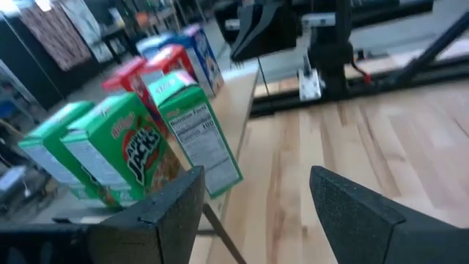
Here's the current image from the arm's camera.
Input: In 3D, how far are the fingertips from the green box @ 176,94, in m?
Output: 0.118 meters
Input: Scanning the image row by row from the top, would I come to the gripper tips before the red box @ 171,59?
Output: no
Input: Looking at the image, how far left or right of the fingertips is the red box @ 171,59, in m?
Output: left: 0.098 meters
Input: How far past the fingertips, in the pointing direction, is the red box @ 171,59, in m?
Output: 0.235 meters
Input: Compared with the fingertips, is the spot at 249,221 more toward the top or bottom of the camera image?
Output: bottom
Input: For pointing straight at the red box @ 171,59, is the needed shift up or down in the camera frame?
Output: up
